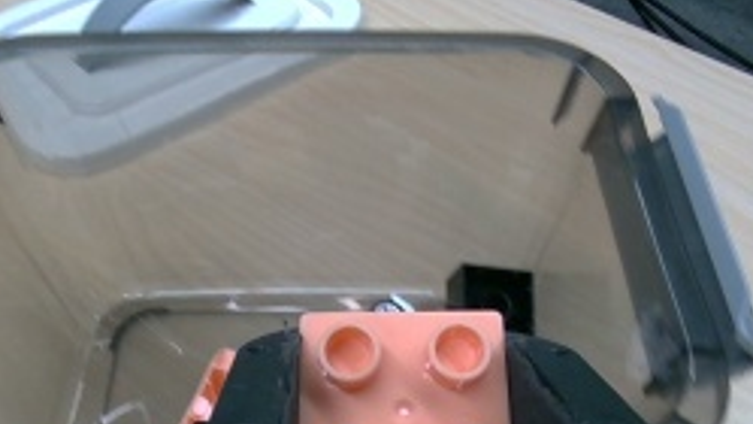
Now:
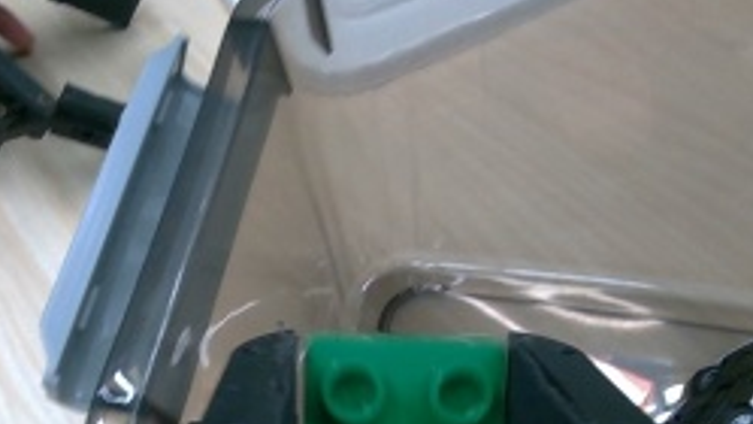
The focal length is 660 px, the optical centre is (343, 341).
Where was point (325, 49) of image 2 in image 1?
[1, 124]
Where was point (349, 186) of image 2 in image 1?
[59, 230]
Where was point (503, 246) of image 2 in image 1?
[214, 274]
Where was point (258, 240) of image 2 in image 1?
out of view
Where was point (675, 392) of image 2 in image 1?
hidden
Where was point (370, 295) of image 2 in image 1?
[105, 323]
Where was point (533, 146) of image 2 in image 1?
[239, 198]
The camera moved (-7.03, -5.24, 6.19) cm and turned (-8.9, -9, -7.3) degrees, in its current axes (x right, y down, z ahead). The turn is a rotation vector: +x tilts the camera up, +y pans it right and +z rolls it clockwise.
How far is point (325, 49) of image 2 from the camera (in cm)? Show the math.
Same point in image 1: (1, 124)
Lens distortion: small
With the camera's turn undone = (1, 124) rotated by (8.9, 9, 7.3) degrees = (141, -15)
Parallax in x = 141 - 325 = -184 px
Pixels from centre = 141 - 343 = -202 px
Depth = (focal length × move right - pixels from centre × move ahead) / parallax = (660 × (-7.03) - (-202) × 6.19) / (-184) = (-4639.8 - (-1250.38)) / (-184) = -3389.42 / (-184) = 18.4 cm
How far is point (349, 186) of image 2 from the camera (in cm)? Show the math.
Same point in image 1: (59, 230)
Lens distortion: small
With the camera's turn undone = (59, 230) rotated by (8.9, 9, 7.3) degrees = (188, 101)
Parallax in x = 188 - 349 = -161 px
Pixels from centre = 188 - 343 = -155 px
Depth = (focal length × move right - pixels from centre × move ahead) / parallax = (660 × (-7.03) - (-155) × 6.19) / (-161) = (-4639.8 - (-959.45)) / (-161) = -3680.35 / (-161) = 22.9 cm
